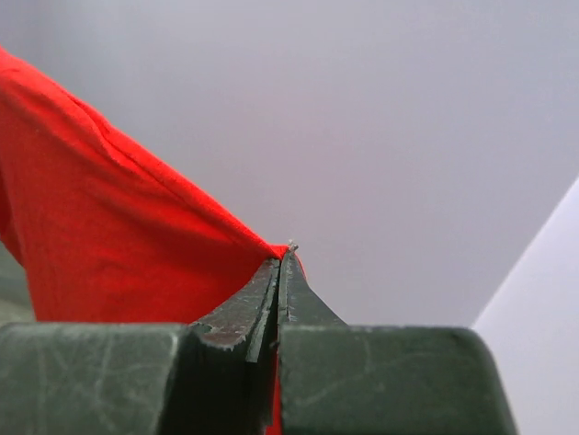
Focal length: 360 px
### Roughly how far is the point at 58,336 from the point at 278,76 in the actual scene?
approx. 76 cm

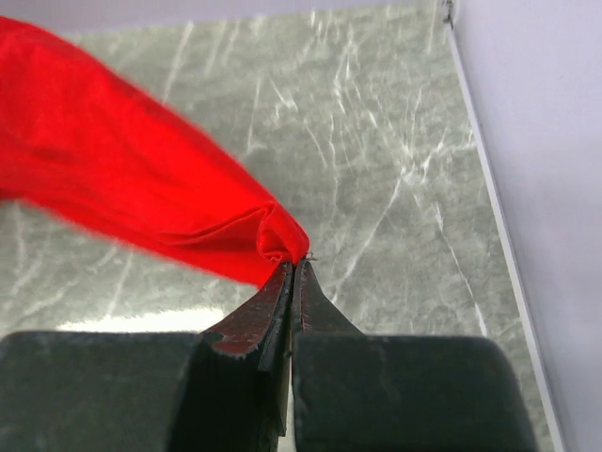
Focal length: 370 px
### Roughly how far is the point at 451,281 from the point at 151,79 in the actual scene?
approx. 42 cm

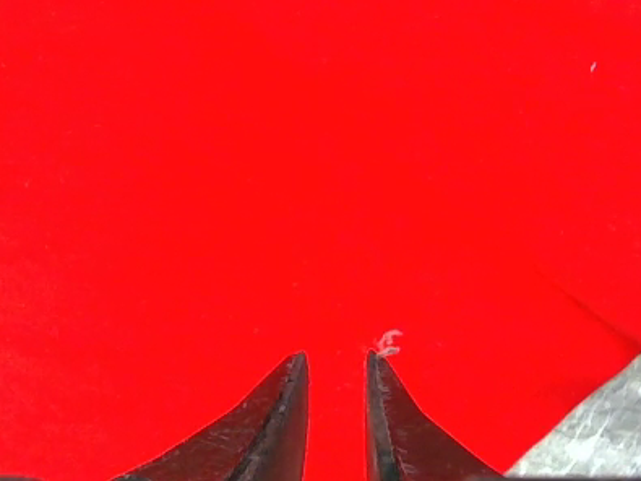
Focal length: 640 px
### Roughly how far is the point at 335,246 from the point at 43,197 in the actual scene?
approx. 11 cm

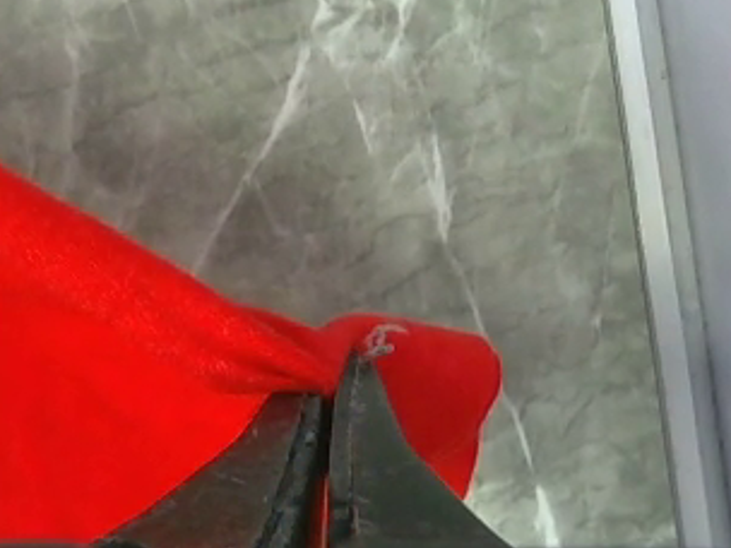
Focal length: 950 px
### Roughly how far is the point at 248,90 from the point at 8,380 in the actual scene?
approx. 11 cm

